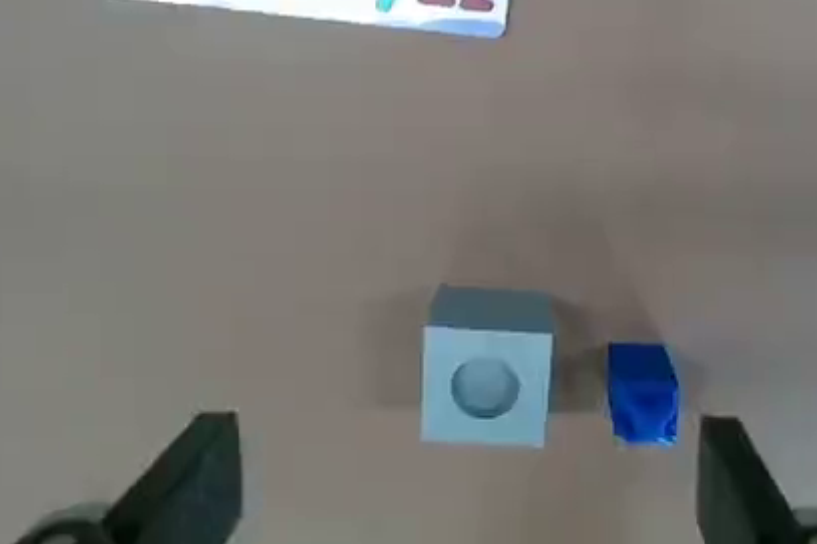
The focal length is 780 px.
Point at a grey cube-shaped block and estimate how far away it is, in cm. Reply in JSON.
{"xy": [486, 340], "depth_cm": 55.1}
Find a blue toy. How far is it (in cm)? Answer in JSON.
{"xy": [643, 396], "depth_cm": 56.4}
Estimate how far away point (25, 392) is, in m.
0.649
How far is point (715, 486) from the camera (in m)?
0.132
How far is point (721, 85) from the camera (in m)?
0.588
